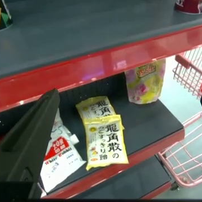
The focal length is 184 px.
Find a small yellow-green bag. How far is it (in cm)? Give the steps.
Position in the image: (145, 81)
Edge pixels: (126, 85), (163, 79)
Span in the image = sqrt((163 - 126)^2 + (85 - 79)^2) = 37 px
Physical span: about 15.3 cm
Depth = focal length * physical span / span in the image = 184 * 15.3 / 37 = 76.1 cm
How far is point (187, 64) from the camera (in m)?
0.61
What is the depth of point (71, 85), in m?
0.28
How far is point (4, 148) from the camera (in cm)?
7.8
